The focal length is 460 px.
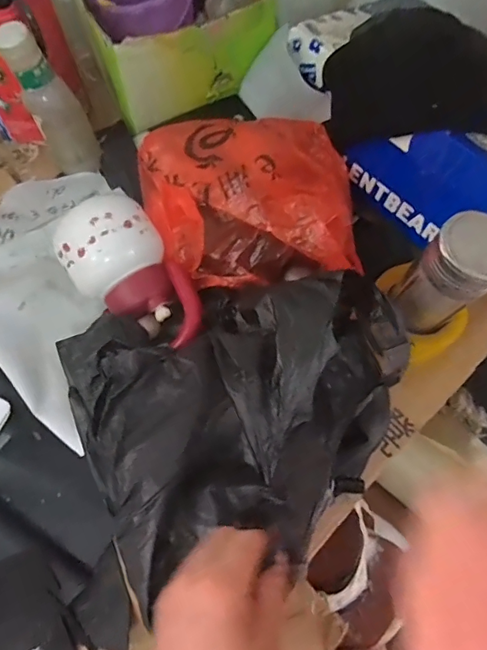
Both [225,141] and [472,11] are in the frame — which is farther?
[472,11]

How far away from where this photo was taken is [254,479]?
0.406 metres

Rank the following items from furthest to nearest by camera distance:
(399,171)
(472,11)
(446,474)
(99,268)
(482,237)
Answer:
(446,474)
(472,11)
(399,171)
(99,268)
(482,237)

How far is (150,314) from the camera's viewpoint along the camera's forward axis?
1.673ft

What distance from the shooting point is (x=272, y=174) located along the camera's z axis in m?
0.507

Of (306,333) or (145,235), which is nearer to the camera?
(306,333)

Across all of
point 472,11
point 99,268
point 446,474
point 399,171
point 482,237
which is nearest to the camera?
point 482,237

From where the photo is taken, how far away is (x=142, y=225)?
19.88 inches

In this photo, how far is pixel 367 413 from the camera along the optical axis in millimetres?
465

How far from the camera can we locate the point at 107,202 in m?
0.499

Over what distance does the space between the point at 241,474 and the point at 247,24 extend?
0.506 metres

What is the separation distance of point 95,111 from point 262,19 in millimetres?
304

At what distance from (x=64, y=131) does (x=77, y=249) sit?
0.216 meters

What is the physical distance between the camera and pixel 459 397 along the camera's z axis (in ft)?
2.788

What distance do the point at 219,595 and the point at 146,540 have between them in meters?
0.112

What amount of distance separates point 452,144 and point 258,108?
0.247m

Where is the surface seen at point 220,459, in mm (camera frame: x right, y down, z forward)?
(-20, 118, 407)

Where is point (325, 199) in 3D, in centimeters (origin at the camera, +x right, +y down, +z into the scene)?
(9.2, -14.1, 51.7)

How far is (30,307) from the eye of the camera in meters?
0.528

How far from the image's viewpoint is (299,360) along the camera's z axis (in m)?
0.428

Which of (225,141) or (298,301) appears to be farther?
(225,141)

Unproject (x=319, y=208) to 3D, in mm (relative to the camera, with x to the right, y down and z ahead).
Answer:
(84, -129, 512)

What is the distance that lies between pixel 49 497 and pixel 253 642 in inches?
11.85
